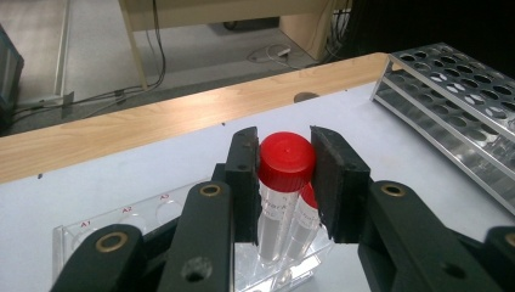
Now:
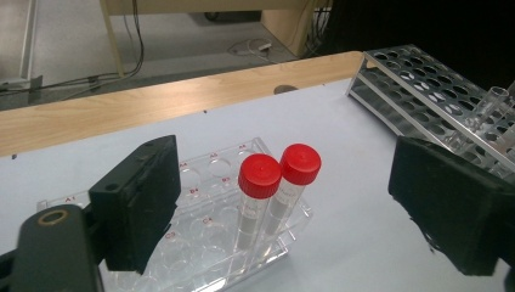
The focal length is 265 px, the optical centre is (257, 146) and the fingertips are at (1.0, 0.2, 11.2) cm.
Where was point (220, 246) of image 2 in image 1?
[242, 272]
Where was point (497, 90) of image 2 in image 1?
out of view
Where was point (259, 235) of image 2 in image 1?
[281, 256]
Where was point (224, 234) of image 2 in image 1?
[243, 260]
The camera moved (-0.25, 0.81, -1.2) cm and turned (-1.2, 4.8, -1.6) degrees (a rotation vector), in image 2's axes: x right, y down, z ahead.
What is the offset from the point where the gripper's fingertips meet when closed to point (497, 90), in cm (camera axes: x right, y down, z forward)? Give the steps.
Same point in image 1: out of view, so can't triangulate
Depth by eye ~ 25.3 cm
Right of the camera ~ 23.2 cm
Down from the camera ~ -5.4 cm
From the fingertips = (right, down, depth) - fingertips = (23.2, -5.4, 25.3) - (1.0, 0.2, 11.2) = (22.2, -5.6, 14.1) cm
Is that point where the fingertips would close? no
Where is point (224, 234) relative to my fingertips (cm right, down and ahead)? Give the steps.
Same point in image 1: (243, 260)
Lens distortion: small
Without the rotation = (243, 260) rotated by (1.2, -4.8, 1.6) degrees = (218, 254)
Disparity in y = 254 - 234 = 20 px
Pixels from centre = 254 - 146 = 108 px
Depth = (focal length * move down - pixels from centre * move ahead) / disparity = (265 * 0.81 - 108 * (-1.2)) / 20 = (214.65 - (-129.6)) / 20 = 344.25 / 20 = 17.2 cm
Right of the camera = (x - centre x) * depth / focal length = (224 - 257) * 17.2 / 265 = -2.1 cm
Down from the camera = (y - centre y) * depth / focal length = (234 - 146) * 17.2 / 265 = 5.7 cm
From the fingertips = (right, down, depth) - fingertips = (-2.1, 5.7, 17.2) - (1.0, 0.2, 11.2) = (-3.1, 5.5, 6.0) cm
Is that point where the fingertips would close? no
